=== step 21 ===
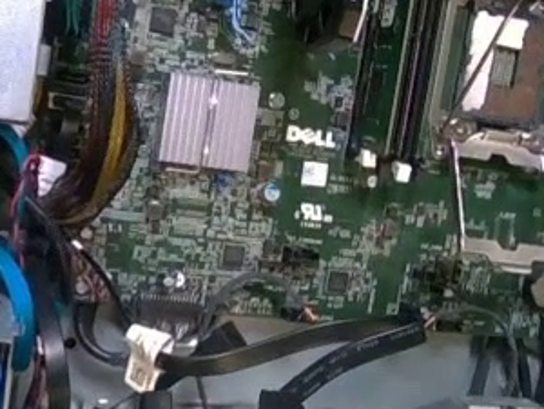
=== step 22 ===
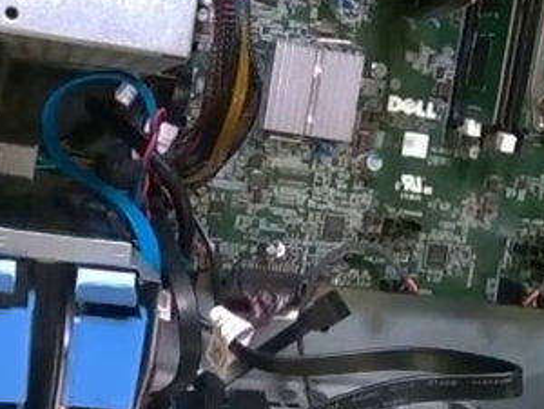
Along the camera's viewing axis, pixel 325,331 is 0.382 m out.
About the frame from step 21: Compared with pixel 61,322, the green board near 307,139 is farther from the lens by 0.121 m.
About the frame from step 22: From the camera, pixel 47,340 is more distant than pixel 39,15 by 0.032 m.
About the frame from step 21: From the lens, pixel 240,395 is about 0.377 m away.
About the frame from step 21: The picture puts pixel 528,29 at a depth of 0.395 m.
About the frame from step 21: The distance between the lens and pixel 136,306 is 0.338 m.
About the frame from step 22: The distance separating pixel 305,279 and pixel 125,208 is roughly 0.137 m.
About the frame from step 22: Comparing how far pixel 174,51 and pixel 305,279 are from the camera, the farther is pixel 305,279.
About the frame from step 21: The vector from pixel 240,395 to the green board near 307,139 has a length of 0.137 m.
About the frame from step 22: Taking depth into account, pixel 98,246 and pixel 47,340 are 0.035 m apart.
